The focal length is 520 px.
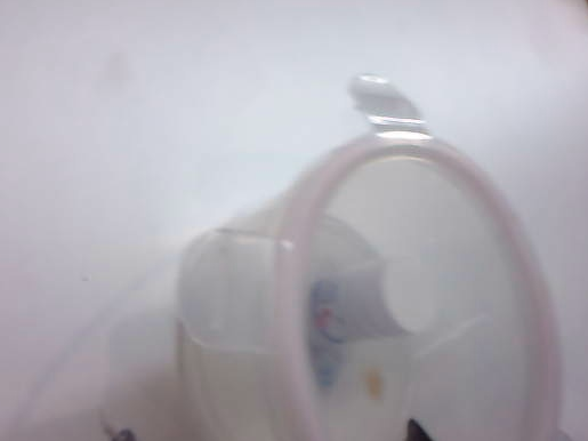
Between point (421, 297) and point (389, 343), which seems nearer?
point (421, 297)

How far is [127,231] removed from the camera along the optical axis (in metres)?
0.215

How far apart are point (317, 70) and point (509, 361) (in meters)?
0.191

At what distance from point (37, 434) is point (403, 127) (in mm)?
265

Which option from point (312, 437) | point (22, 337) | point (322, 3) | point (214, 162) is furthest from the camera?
point (322, 3)

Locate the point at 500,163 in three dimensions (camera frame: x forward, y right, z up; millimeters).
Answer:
(409, 165, 45)

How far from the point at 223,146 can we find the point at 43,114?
0.078 metres

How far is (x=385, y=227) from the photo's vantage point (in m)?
0.292

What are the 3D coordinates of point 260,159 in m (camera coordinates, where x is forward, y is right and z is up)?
(0.266, -0.017, 0.031)

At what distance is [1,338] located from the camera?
17.9cm

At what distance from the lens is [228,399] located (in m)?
0.221

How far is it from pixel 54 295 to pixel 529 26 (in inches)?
19.39

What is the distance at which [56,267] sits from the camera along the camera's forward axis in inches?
7.70

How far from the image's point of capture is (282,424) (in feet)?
0.516

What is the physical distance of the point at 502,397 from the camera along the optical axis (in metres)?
0.236

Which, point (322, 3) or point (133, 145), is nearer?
point (133, 145)

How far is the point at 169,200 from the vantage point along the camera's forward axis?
230 millimetres

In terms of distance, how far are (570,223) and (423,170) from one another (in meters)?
0.303

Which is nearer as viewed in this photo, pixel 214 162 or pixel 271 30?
pixel 214 162

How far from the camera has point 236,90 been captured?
10.53 inches

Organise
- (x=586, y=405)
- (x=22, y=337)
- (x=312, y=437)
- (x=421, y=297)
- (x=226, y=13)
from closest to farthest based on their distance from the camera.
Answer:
(x=312, y=437) < (x=22, y=337) < (x=421, y=297) < (x=226, y=13) < (x=586, y=405)

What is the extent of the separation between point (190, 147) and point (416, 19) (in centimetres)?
22.8

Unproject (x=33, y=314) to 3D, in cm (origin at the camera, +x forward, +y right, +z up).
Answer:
(18.7, -9.1, -3.3)
